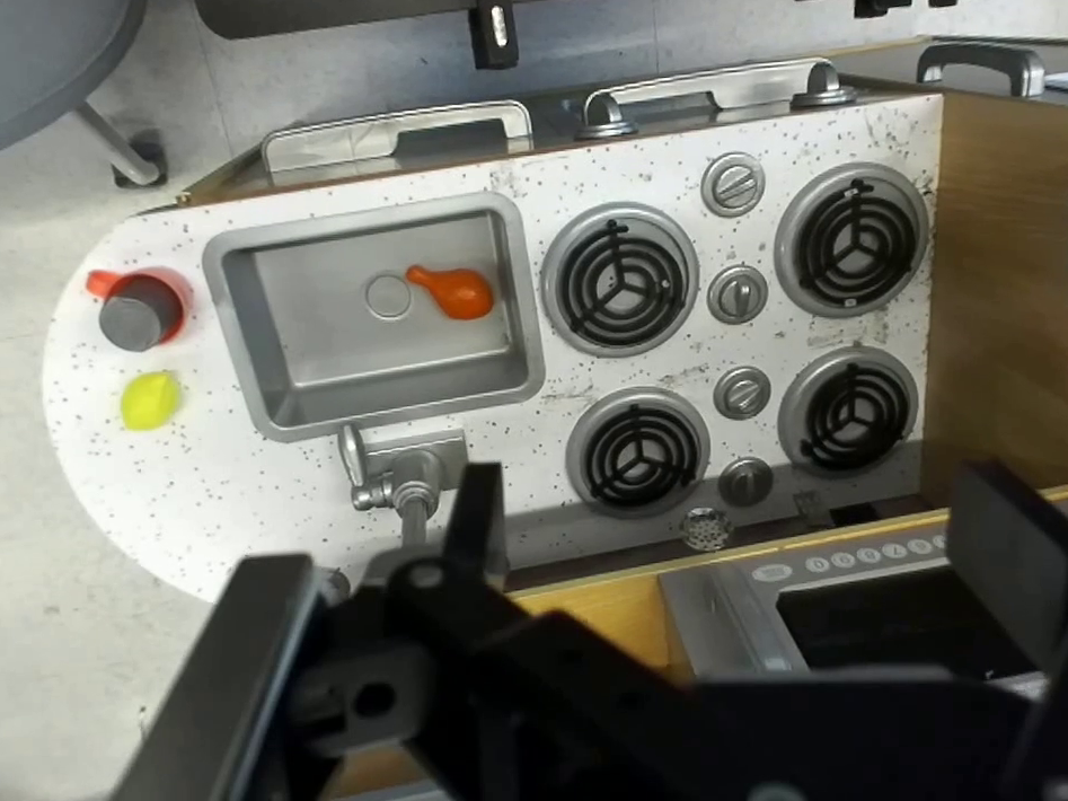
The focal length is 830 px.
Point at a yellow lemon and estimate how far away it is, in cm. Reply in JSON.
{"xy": [150, 399], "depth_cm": 69.3}
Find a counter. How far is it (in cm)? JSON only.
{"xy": [221, 475], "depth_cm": 73.5}
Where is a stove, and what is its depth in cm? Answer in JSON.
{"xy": [738, 341], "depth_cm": 70.6}
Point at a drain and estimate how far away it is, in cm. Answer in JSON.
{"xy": [388, 293], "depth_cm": 74.4}
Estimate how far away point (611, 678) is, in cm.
9.0
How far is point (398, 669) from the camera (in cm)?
10.9
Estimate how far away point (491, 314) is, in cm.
73.3
